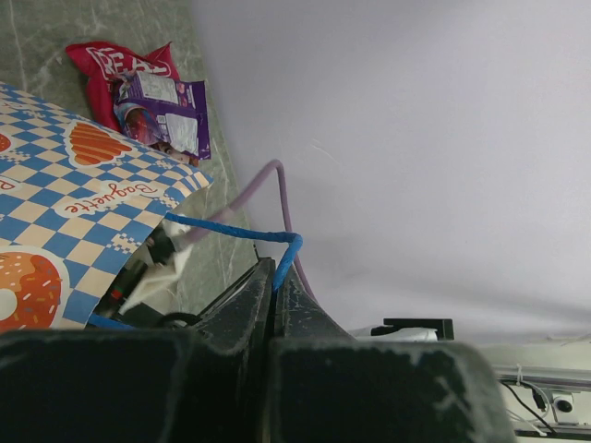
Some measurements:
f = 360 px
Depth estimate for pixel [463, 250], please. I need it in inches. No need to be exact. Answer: Looks like 31 inches.
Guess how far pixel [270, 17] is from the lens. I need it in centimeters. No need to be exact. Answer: I'd estimate 74 centimeters.
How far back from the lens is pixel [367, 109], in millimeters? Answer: The camera is 732 millimeters from pixel [367, 109].
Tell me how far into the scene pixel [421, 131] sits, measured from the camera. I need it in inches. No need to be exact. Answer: Approximately 28 inches.
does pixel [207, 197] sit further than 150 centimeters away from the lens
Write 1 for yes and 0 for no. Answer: 0
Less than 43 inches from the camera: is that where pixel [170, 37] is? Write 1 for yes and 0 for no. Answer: 1
